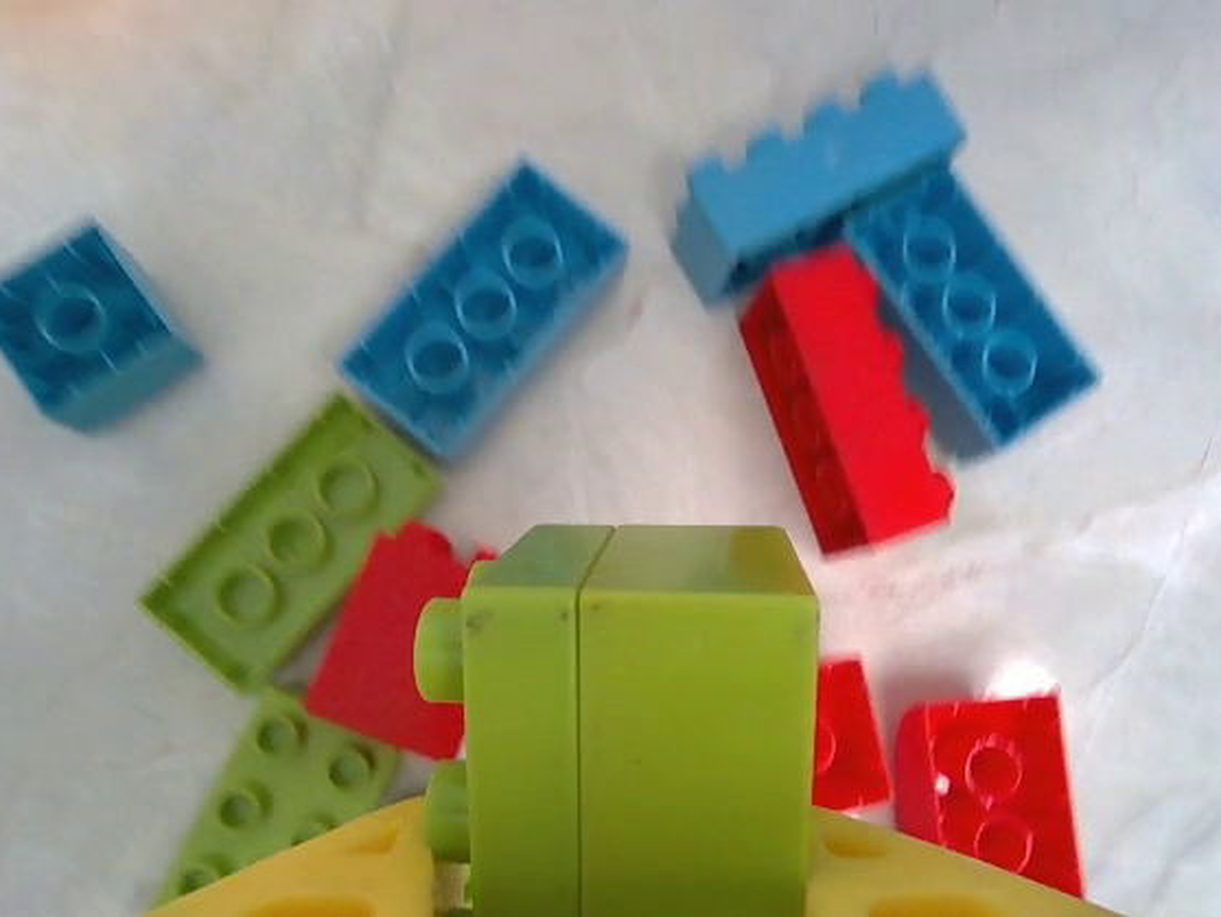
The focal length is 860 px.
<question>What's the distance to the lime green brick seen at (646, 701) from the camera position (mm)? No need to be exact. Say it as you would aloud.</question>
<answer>Sixty-eight millimetres.</answer>
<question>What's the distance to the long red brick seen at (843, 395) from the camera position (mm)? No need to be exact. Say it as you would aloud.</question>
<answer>One hundred eighty-three millimetres.</answer>
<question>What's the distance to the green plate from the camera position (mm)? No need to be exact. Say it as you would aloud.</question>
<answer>One hundred ninety-one millimetres.</answer>
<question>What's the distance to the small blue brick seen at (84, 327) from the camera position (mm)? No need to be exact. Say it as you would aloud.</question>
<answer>One hundred eighty-one millimetres.</answer>
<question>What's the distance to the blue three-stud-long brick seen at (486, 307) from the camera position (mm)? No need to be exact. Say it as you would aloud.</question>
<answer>One hundred ninety-one millimetres.</answer>
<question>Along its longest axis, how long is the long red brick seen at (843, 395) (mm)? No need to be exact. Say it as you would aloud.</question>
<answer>Sixty-three millimetres.</answer>
